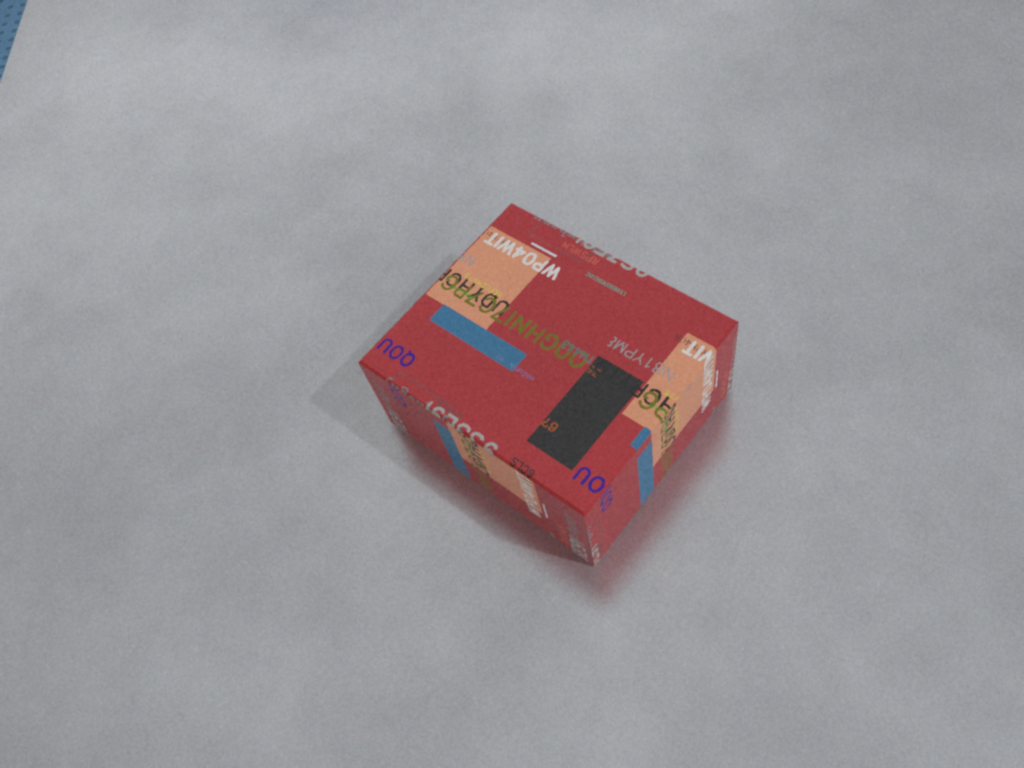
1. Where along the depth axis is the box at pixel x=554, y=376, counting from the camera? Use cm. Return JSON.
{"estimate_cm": 24.8}
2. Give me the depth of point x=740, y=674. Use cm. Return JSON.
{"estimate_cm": 23.8}
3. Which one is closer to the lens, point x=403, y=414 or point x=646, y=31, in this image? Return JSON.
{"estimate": "point x=403, y=414"}
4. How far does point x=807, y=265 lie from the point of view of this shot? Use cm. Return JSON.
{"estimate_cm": 30.0}
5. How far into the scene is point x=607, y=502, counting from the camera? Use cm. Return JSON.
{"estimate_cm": 23.6}
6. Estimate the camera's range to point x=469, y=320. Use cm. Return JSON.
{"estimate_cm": 26.2}
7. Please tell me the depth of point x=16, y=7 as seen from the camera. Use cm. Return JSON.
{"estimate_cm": 173.2}
